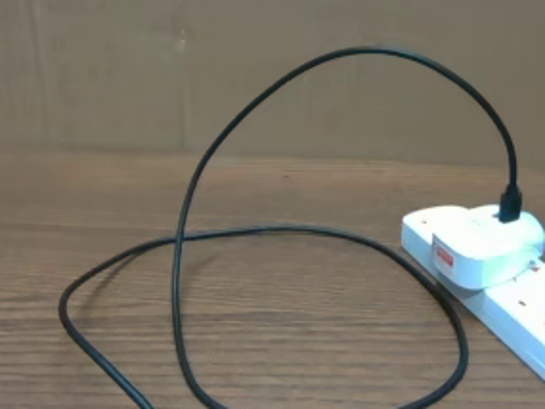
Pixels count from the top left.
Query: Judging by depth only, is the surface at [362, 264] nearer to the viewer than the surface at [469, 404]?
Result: No.
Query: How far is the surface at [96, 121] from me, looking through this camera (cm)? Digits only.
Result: 65.1
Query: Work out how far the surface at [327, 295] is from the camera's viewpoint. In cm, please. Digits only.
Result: 42.7
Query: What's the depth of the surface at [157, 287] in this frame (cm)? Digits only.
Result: 43.8
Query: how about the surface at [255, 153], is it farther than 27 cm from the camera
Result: Yes.
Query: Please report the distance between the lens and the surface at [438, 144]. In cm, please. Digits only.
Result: 61.2
